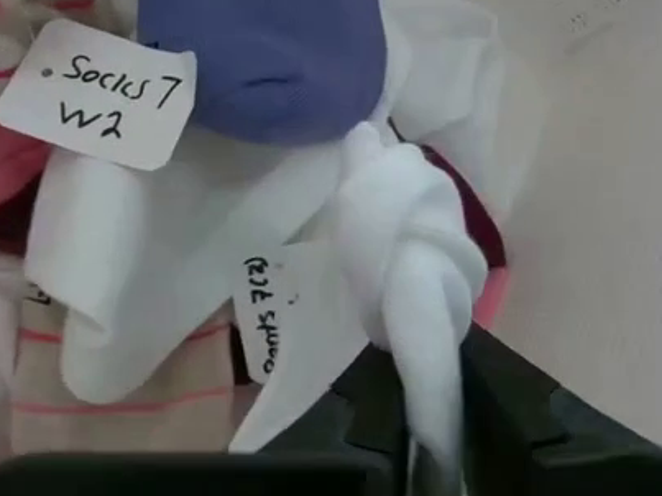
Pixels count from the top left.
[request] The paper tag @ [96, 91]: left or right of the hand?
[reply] Left.
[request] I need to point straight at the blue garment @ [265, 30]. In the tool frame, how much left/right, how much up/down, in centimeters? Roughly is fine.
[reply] 4cm left, then 6cm up.
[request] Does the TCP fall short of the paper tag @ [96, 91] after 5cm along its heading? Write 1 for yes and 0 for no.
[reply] 0
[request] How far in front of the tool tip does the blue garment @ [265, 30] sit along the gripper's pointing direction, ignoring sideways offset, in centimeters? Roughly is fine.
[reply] About 5cm.
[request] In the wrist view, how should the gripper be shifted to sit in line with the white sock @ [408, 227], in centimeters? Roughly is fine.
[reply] 1cm left, then 3cm up.
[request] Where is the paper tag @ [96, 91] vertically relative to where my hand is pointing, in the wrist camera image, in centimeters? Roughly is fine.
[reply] 5cm up.
